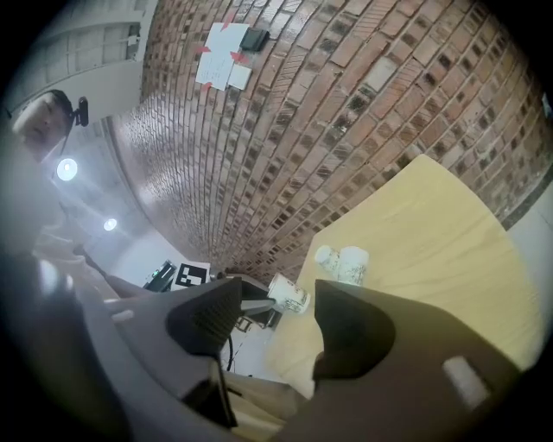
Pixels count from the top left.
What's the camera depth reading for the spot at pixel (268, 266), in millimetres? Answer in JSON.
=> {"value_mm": 1242}
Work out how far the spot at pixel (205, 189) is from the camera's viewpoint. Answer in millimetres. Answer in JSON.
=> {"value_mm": 901}
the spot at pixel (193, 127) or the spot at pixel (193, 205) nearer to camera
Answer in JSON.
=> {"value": "spot at pixel (193, 127)"}
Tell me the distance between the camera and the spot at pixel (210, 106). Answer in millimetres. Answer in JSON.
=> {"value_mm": 473}
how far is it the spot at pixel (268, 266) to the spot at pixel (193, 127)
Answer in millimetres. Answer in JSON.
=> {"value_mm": 1264}
